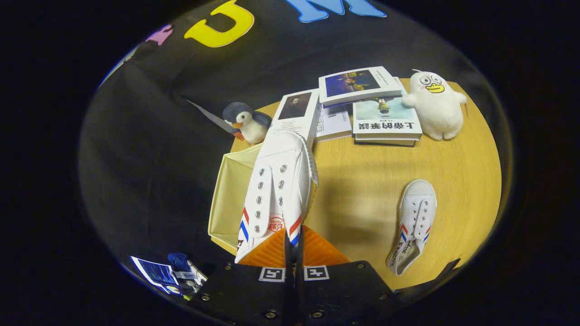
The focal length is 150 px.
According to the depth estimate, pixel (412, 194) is 0.234 m from the camera.
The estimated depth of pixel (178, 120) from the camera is 0.769 m.
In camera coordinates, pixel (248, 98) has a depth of 0.768 m.
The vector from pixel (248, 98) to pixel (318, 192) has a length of 0.748 m.
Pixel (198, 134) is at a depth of 0.929 m.
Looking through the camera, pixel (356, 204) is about 0.336 m away.
